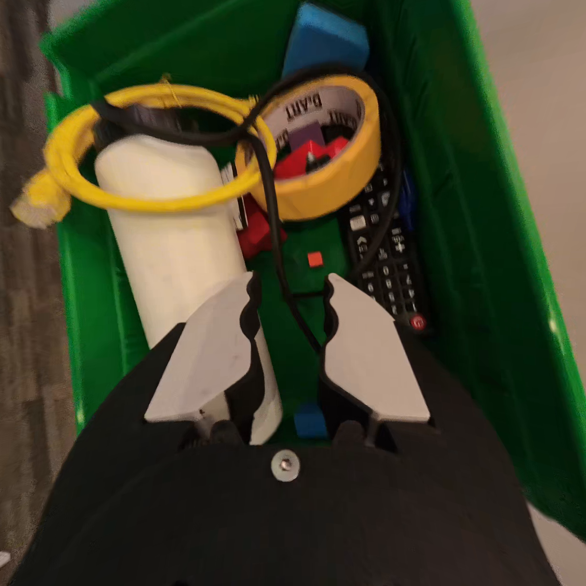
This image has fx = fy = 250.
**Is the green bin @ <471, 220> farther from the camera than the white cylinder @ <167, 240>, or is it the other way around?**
the white cylinder

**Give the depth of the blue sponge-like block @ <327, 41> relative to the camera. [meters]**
0.150 m

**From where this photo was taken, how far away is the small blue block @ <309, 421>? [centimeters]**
17.0 cm

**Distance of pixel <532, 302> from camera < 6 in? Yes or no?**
yes

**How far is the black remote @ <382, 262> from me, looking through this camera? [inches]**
6.6 in

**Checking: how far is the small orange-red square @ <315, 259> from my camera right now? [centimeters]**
19.1 cm

